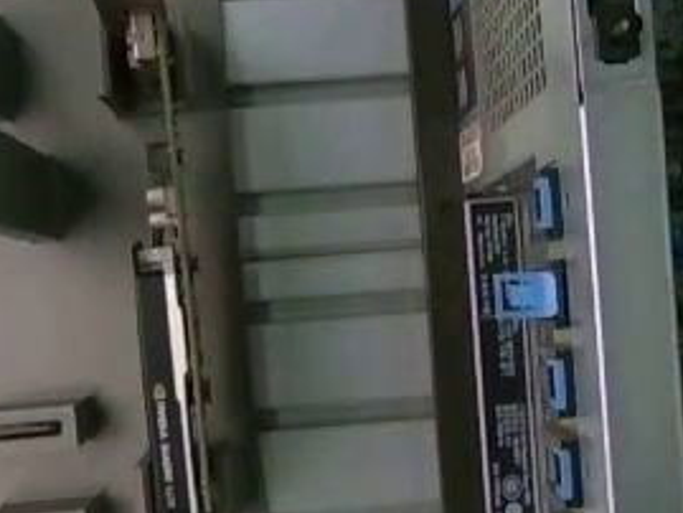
What's the as-the-crow-flies distance from the spot at pixel (x=217, y=471) to the spot at pixel (x=245, y=318), in cm? Round it. Answer: Roughly 6 centimeters.
The spot at pixel (x=564, y=486) or the spot at pixel (x=217, y=471), farther from camera? Answer: The spot at pixel (x=217, y=471), I'd say.
How far do you reckon the spot at pixel (x=229, y=176) is from the spot at pixel (x=194, y=57), in cm? Round it. Answer: ~4 centimeters
Depth to the spot at pixel (x=229, y=176), please. Use cm. Round it. Answer: Roughly 37 centimeters.
